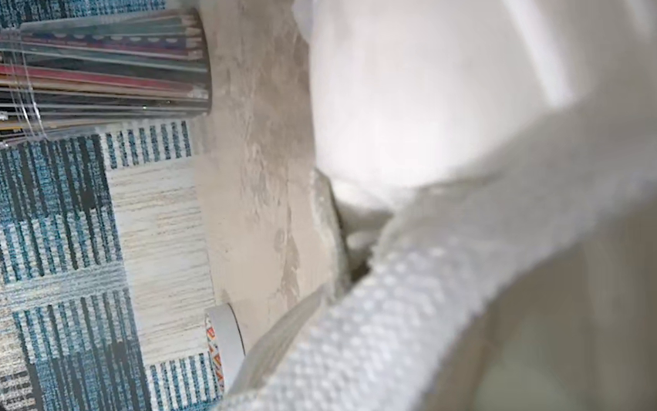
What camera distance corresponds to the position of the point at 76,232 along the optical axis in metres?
0.623

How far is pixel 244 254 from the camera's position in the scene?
0.423 m

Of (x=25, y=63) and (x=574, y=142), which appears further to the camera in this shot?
(x=25, y=63)

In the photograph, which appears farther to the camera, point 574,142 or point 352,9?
point 352,9

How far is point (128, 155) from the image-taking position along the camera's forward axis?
63.7 cm

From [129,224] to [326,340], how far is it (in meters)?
0.632

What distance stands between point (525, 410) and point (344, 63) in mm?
53

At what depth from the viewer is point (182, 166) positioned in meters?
0.664

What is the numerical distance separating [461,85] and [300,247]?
22.7 centimetres

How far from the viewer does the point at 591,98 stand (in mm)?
58

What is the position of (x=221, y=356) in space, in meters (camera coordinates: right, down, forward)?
(-0.107, 0.141, 0.498)

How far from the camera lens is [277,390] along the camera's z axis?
7.3cm

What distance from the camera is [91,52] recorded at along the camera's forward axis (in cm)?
38.9

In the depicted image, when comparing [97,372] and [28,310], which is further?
[97,372]

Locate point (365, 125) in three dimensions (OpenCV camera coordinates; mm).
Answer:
(5, -11, 82)

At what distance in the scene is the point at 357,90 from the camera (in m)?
0.082

